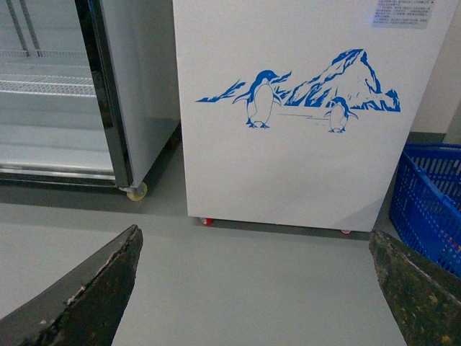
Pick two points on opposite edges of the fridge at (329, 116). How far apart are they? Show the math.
Physical span ≈ 49.4 cm
Endpoints: (181, 116), (414, 116)
Span in pixels = 414 - 181 = 233 px
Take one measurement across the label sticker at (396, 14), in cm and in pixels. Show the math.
Physical span ≈ 9.3 cm
Endpoints: (374, 14), (430, 14)
Span in pixels = 430 - 374 = 56 px
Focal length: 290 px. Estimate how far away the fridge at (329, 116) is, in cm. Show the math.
Distance = focal length * physical span / span in pixels = 290 * 49.4 / 233 = 61.5 cm
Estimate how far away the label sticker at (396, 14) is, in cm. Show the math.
Distance = focal length * physical span / span in pixels = 290 * 9.3 / 56 = 48.2 cm
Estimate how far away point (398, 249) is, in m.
0.085
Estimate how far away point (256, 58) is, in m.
0.565
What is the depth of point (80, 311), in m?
0.066
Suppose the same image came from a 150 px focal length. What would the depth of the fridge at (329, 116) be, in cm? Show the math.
Distance = focal length * physical span / span in pixels = 150 * 49.4 / 233 = 31.8 cm
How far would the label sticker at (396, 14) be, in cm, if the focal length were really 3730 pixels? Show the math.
Distance = focal length * physical span / span in pixels = 3730 * 9.3 / 56 = 619.4 cm
